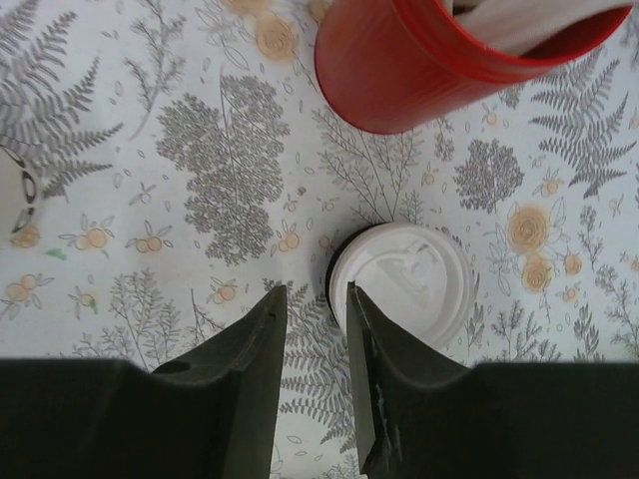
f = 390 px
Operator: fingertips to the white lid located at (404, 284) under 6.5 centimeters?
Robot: no
